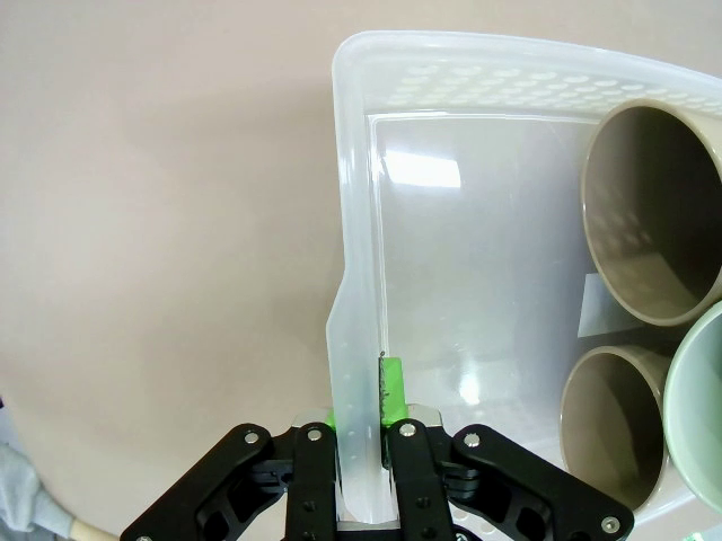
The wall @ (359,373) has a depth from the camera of 116 millimetres.
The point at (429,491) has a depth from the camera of 84 millimetres.
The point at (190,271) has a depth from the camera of 232 millimetres.
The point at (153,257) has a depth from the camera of 233 millimetres.
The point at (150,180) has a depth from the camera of 219 millimetres.
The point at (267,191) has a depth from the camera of 214 millimetres.
